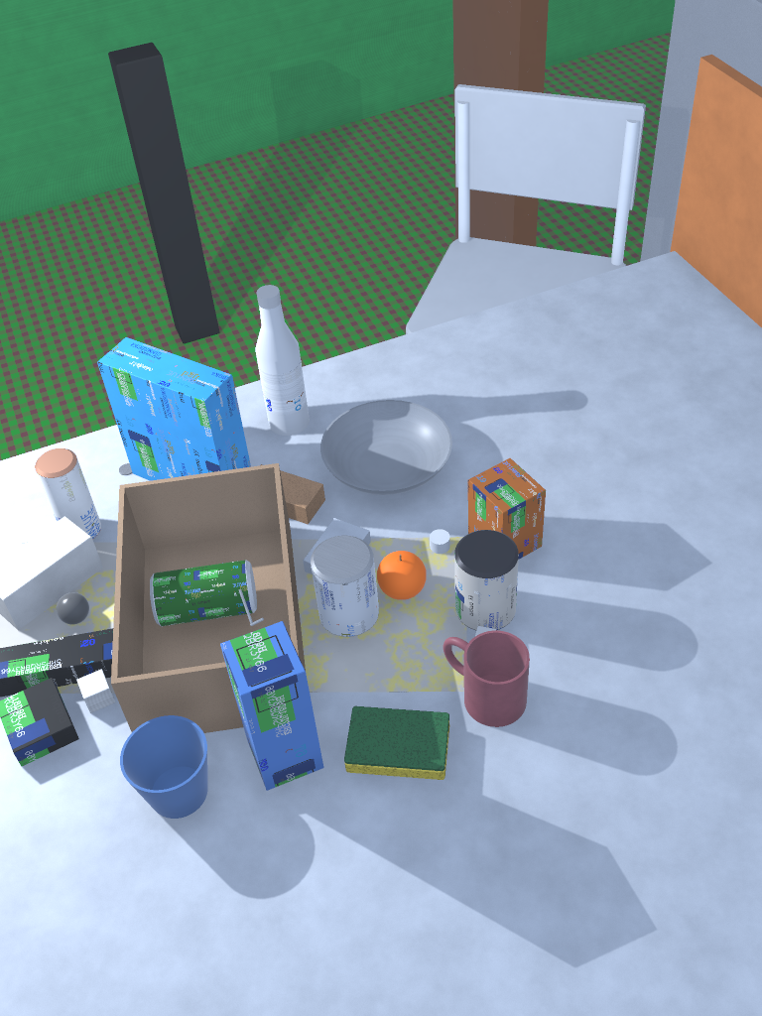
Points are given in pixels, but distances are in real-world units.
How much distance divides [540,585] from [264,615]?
1.136 ft

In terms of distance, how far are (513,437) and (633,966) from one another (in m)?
0.74

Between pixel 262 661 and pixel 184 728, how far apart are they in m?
0.16

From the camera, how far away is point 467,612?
1.30 meters

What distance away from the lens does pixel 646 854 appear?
1111 mm

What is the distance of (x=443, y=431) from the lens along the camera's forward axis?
151.4 cm

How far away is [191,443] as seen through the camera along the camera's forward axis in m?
1.40

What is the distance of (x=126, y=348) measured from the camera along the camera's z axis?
4.619 ft

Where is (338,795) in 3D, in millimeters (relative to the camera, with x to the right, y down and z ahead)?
(-46, 311, 1177)

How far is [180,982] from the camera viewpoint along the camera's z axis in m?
1.05

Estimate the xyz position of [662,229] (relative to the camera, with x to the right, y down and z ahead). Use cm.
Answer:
(68.8, -68.1, 265.7)

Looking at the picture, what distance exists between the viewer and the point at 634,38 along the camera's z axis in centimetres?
441.0

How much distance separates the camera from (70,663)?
4.187 feet

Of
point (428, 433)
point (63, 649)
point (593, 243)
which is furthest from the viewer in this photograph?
point (593, 243)

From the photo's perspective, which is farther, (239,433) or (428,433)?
(428,433)

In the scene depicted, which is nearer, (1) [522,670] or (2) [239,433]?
(1) [522,670]

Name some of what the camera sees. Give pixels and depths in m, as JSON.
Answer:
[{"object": "can", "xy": [202, 592], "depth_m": 1.303}, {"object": "box", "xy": [173, 413], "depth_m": 1.380}]

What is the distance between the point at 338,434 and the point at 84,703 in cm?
51.1
